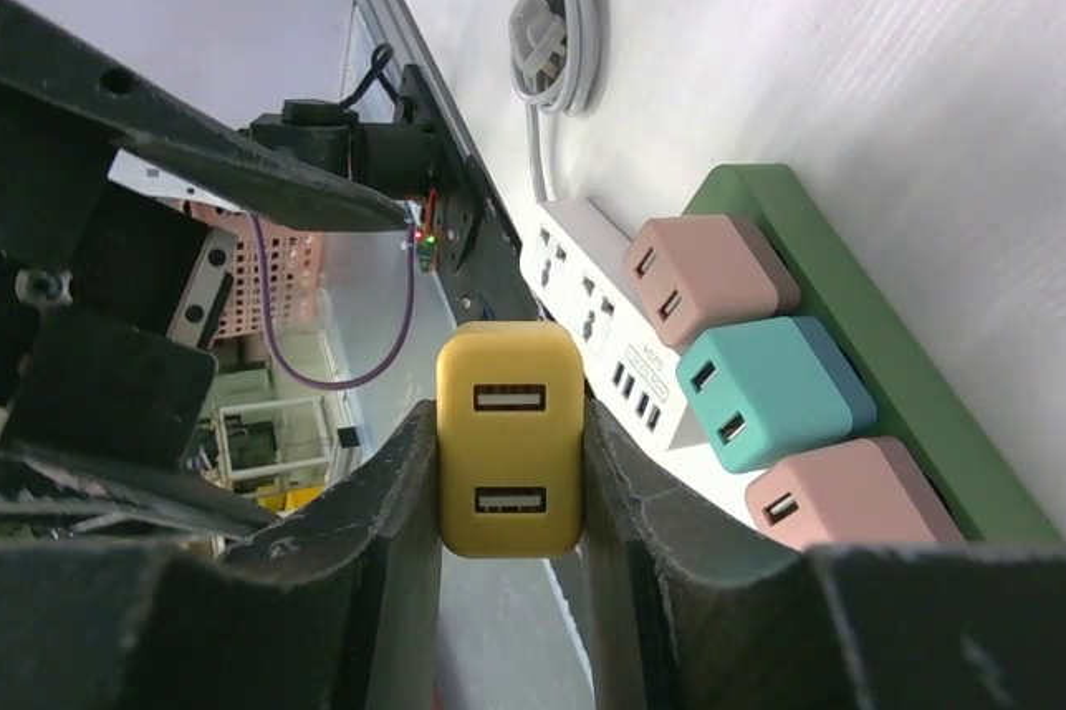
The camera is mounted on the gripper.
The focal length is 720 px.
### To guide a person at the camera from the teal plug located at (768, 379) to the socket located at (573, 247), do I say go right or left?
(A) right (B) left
(B)

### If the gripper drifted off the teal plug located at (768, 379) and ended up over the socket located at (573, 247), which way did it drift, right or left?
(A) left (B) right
(A)

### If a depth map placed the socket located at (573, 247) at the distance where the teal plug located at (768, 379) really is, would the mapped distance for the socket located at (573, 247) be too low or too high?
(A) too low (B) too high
(A)

